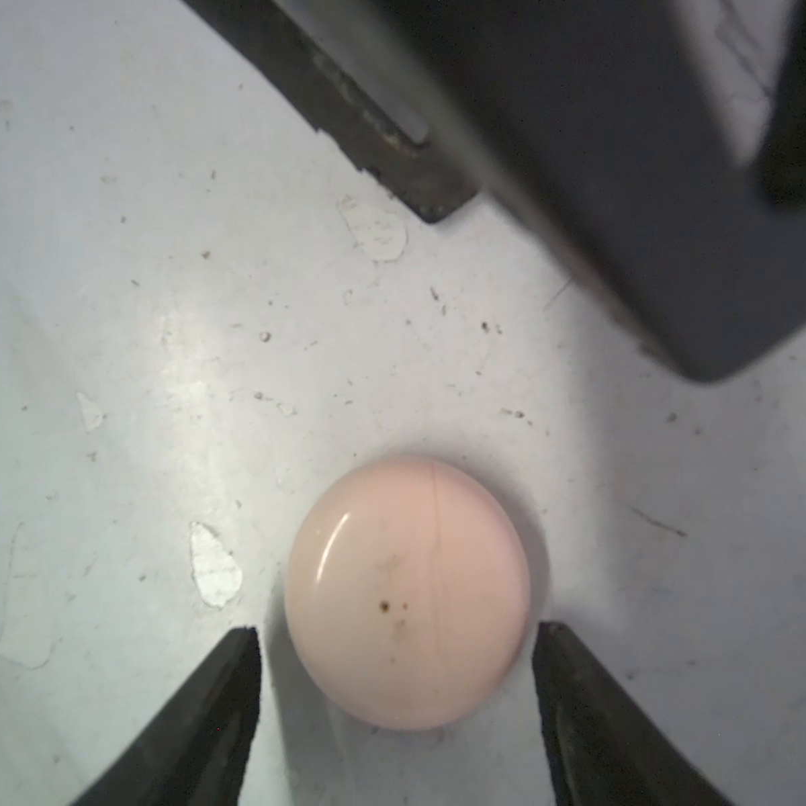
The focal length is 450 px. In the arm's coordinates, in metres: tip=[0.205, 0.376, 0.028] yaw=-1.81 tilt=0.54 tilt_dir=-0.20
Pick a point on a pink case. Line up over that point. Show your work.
Pink case: pixel (407, 592)
Where the gripper would land: (387, 648)
Gap right in the picture ≈ 0.004 m
Gap up in the picture ≈ 0.014 m
Picture right, in the arm's axes = (cos(yaw), sin(yaw)) = (cos(-1.81), sin(-1.81)) = (-0.237, -0.972)
Picture up, in the arm's axes = (-sin(yaw), cos(yaw)) = (0.972, -0.237)
Move = gap right * picture right + gap up * picture up = 0.004 * (-0.237, -0.972) + 0.014 * (0.972, -0.237) = (0.013, -0.007) m
Target = tip + move = (0.205, 0.376) + (0.013, -0.007) = (0.218, 0.369) m
Length of the move = sqrt(0.013^2 + (-0.007)^2) = 0.015 m
Lined up to begin with (within 0.02 m)? 0.015 < 0.02, so yes
